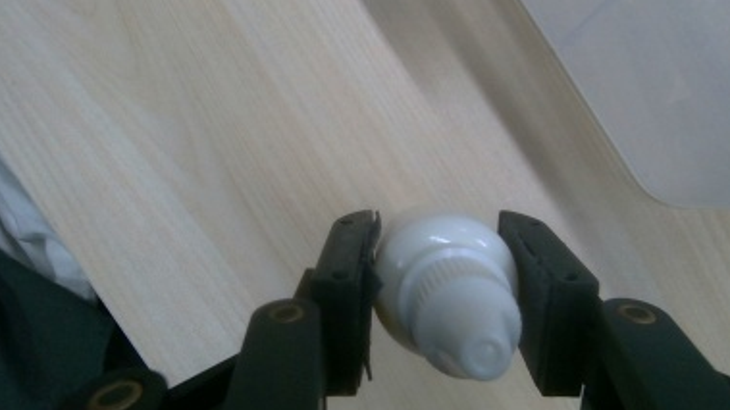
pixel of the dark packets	No dark packets in this image
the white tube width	3 centimetres
